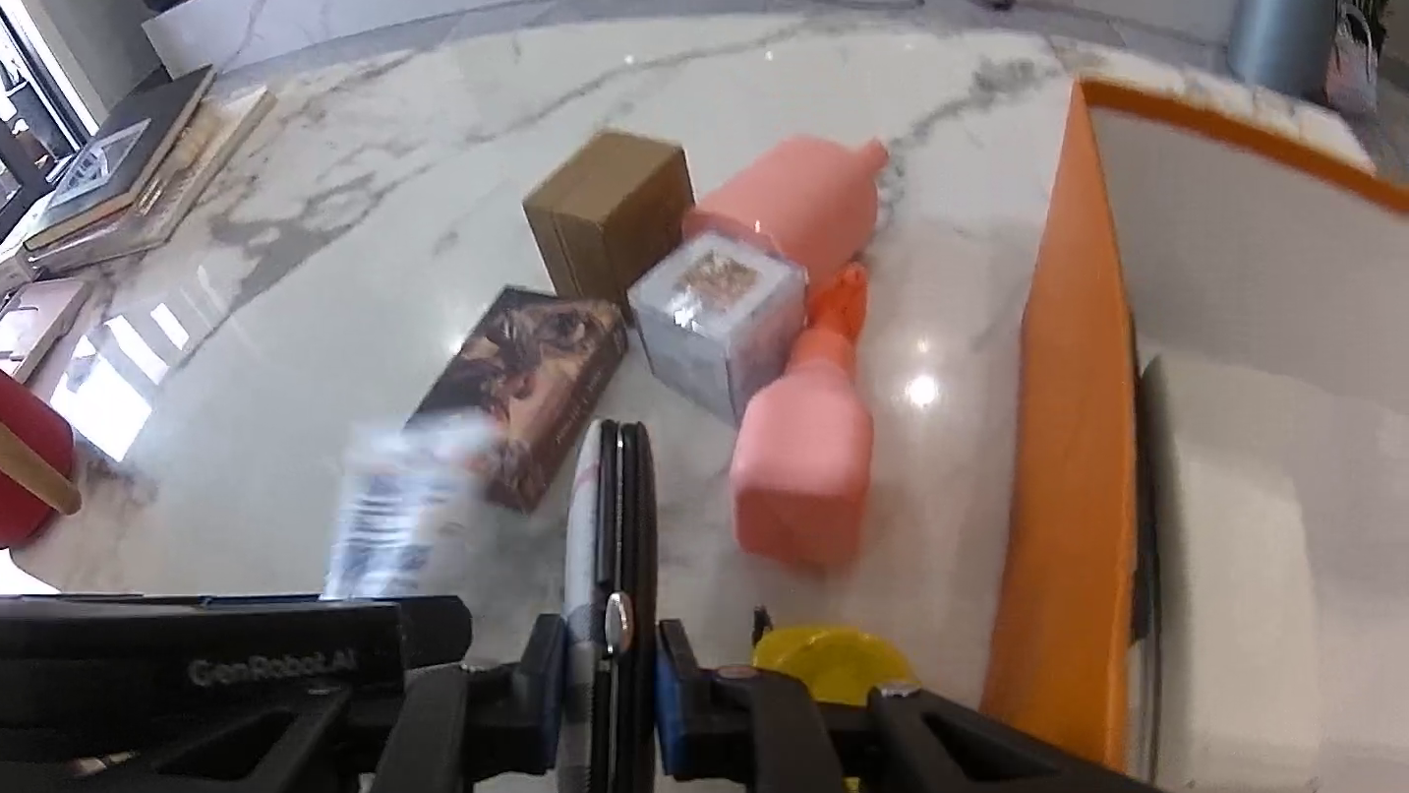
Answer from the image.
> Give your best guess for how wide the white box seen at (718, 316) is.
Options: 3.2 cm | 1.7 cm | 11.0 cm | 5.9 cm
5.9 cm
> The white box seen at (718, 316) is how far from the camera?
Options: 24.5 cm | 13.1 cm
24.5 cm
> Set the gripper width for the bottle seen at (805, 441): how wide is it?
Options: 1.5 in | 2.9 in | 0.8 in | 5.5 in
1.5 in
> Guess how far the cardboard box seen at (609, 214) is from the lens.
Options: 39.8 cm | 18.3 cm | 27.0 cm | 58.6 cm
27.0 cm
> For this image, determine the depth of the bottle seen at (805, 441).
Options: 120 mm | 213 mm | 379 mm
213 mm
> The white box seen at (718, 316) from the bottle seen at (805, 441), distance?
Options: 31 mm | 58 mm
58 mm
